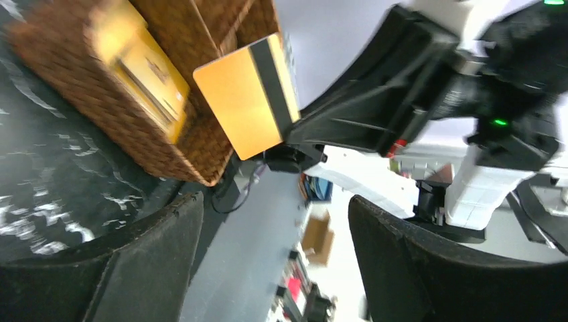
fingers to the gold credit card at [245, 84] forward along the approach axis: 2.6 in
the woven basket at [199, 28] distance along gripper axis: 7.5 in
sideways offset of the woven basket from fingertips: Left by 2.8 in
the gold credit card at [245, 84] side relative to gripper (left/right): Left
